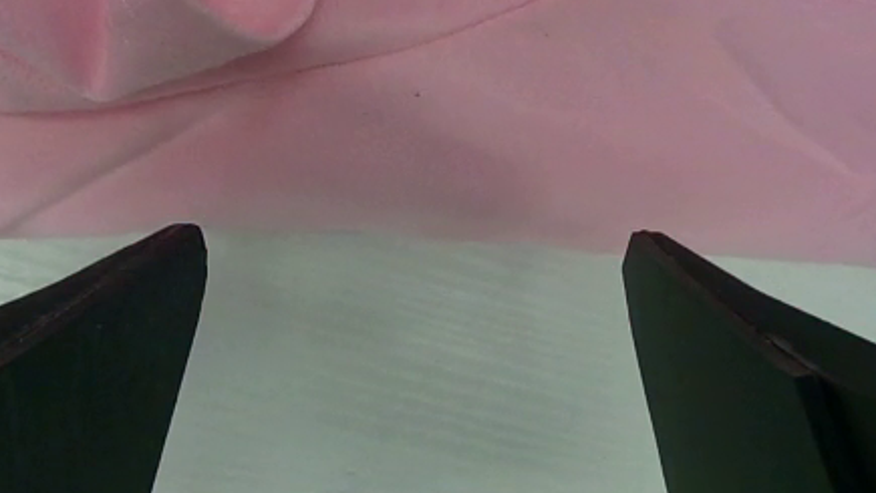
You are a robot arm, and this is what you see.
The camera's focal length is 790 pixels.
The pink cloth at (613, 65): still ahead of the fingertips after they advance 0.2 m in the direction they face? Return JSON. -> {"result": false}
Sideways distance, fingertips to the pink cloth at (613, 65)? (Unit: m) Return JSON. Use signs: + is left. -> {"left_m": -0.049}
